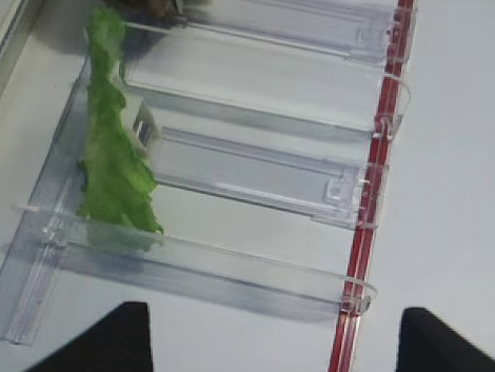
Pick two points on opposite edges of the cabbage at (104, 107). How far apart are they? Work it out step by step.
Physical span ≈ 9.6 cm
Edges: (92, 12), (121, 226)
Span in pixels = √((121 - 92)² + (226 - 12)²) = 216 px
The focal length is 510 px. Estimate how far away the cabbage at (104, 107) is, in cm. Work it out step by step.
Distance from the camera = focal length × physical span / span in pixels = 510 × 9.6 / 216 = 22.7 cm
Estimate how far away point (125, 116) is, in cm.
20.6
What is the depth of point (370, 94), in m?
0.318
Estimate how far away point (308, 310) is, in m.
0.275
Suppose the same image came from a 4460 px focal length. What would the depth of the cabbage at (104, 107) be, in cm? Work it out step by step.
Distance from the camera = focal length × physical span / span in pixels = 4460 × 9.6 / 216 = 198.2 cm
